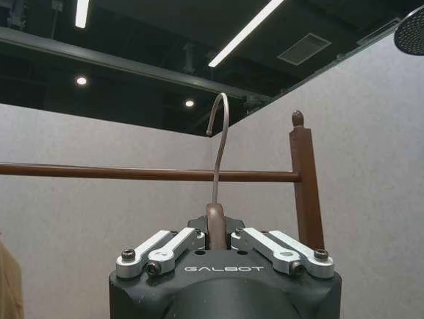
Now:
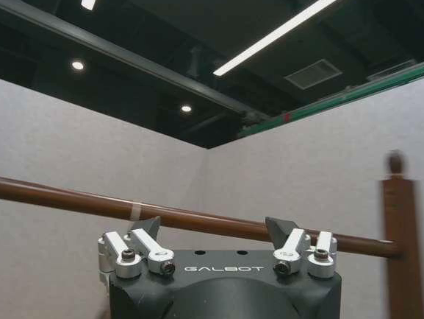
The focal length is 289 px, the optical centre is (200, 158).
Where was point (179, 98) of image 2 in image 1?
[181, 94]
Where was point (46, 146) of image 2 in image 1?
[66, 158]
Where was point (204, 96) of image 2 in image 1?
[203, 88]
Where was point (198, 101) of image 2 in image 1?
[198, 94]
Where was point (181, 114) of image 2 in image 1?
[186, 109]
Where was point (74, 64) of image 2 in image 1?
[78, 80]
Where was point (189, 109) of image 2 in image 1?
[192, 103]
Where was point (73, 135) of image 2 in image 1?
[86, 144]
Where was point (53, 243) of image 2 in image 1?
[85, 240]
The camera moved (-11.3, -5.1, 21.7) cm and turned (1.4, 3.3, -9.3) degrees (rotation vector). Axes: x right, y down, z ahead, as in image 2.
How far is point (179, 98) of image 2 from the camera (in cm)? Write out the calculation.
In image 1: (181, 94)
Lens distortion: small
With the camera's turn undone = (181, 94) rotated by (-1.4, -3.3, 9.3) degrees = (174, 98)
Disparity in x = 174 - 179 = -5 px, too small to triangulate
Depth by eye ~ 588.6 cm
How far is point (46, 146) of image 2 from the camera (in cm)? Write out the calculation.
In image 1: (66, 158)
Lens distortion: small
With the camera's turn undone = (66, 158) rotated by (-1.4, -3.3, 9.3) degrees = (47, 141)
Disparity in y = 141 - 146 = -5 px, too small to triangulate
Depth by eye ~ 196.0 cm
